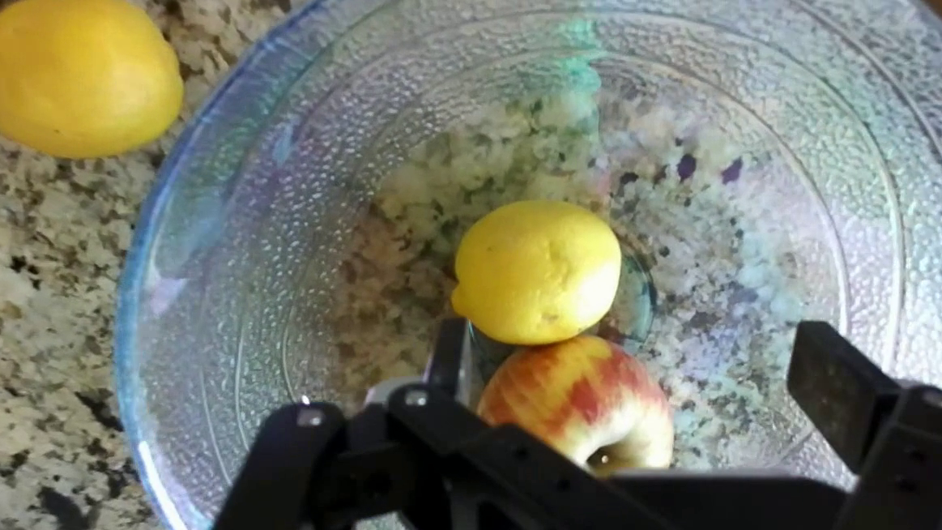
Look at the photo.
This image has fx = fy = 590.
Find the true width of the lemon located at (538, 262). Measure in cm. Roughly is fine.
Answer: 6 centimeters.
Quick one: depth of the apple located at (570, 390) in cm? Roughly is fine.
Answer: 22 centimeters.
